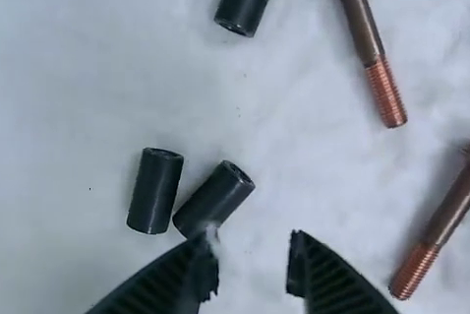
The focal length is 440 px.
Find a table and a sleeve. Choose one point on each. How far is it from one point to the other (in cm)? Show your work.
Table: pixel (39, 62), depth ≈ 19.8 cm
Sleeve: pixel (213, 200), depth ≈ 18.2 cm
Difference across the image ≈ 9.9 cm
Depth difference = 19.8 − 18.2 = 1.6 cm
Total distance = √(difference across the image² + depth difference²) = √(9.9² + 1.6²) = 10.0 cm
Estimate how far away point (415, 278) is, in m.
0.186
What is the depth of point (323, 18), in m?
0.184
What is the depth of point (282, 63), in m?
0.188
